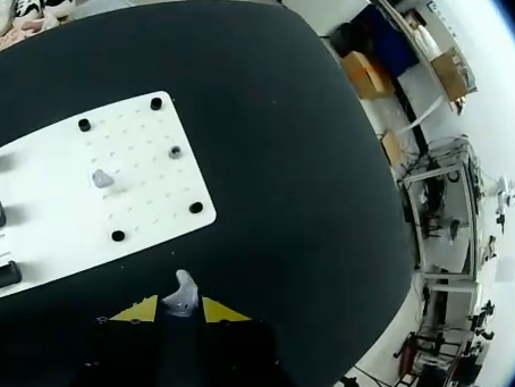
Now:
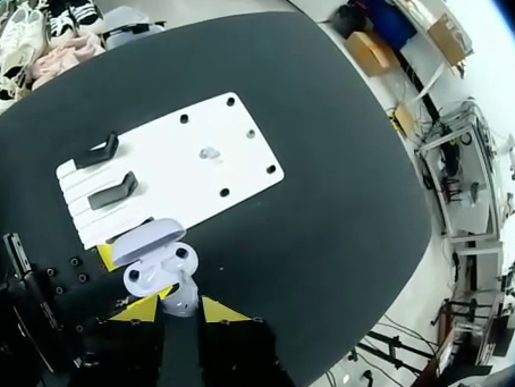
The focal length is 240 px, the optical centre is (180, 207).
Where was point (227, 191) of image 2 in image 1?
[122, 234]
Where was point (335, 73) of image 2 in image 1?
[320, 83]
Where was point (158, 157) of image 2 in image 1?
[43, 176]
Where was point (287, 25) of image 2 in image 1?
[266, 17]
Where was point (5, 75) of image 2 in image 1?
out of view
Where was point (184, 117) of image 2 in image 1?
[83, 123]
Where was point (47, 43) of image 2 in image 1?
[11, 23]
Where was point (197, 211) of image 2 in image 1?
[81, 258]
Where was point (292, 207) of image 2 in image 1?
[221, 262]
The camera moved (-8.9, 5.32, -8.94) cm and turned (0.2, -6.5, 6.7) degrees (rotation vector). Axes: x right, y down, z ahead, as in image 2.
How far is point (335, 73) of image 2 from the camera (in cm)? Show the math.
Match in image 1: (320, 83)
Lens distortion: too large to triangulate
Depth ≈ 38.2 cm
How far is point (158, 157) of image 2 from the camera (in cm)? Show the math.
Match in image 1: (43, 176)
Lens distortion: too large to triangulate
Depth ≈ 32.3 cm
